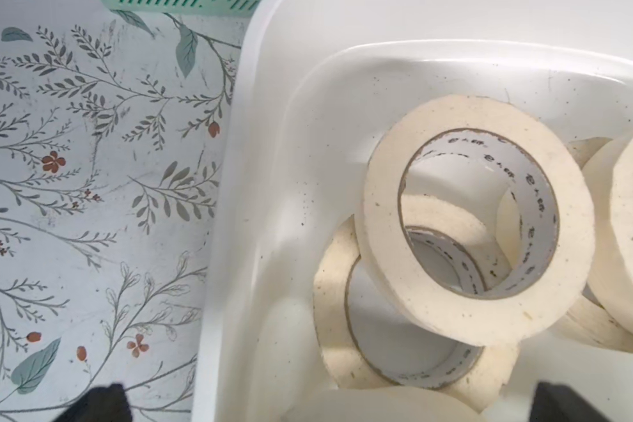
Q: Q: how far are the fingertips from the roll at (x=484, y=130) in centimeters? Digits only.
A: 16.8
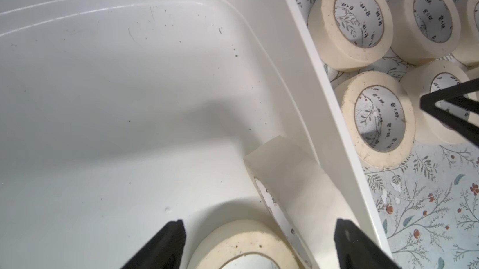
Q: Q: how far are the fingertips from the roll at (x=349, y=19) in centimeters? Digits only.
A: 31.3
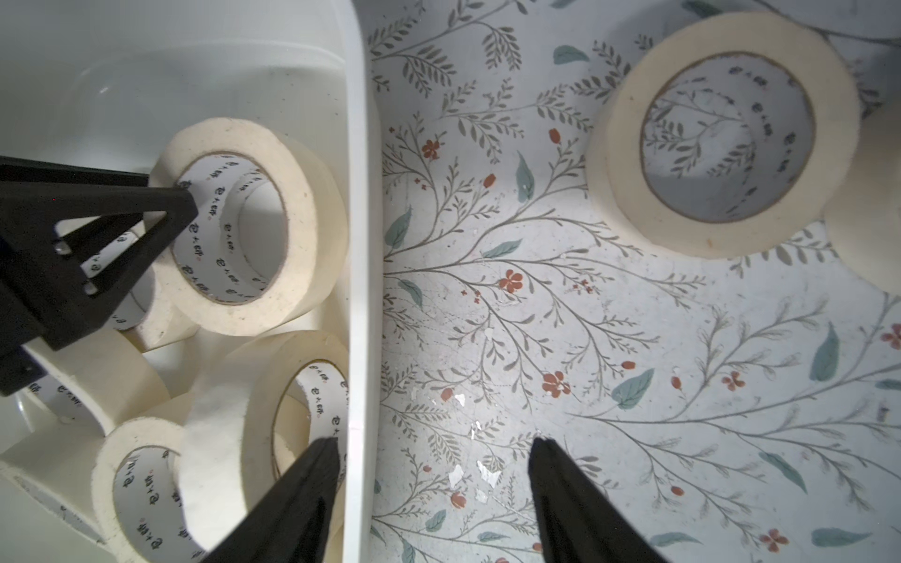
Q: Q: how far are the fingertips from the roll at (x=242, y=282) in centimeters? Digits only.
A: 20.9
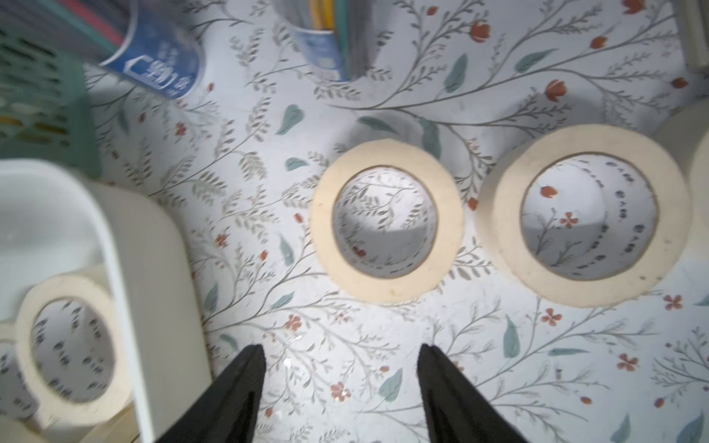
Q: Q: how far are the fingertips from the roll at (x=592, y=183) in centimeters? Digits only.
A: 23.5
